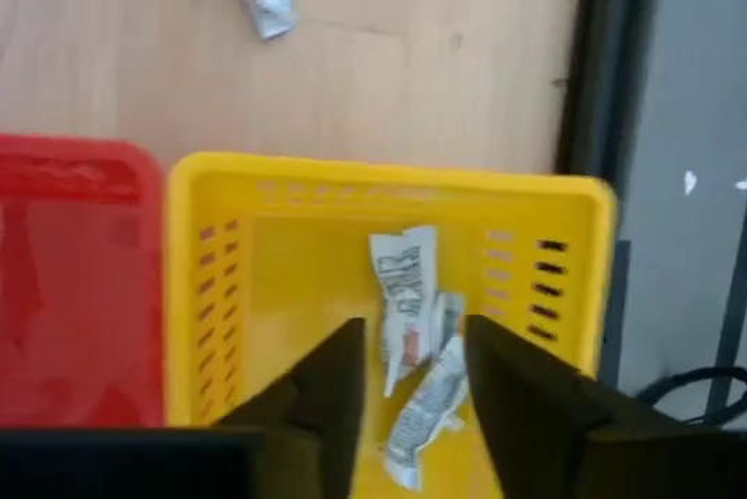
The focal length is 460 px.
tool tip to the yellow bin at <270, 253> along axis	53 mm
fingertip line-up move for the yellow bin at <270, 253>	45 mm left / 1 mm up
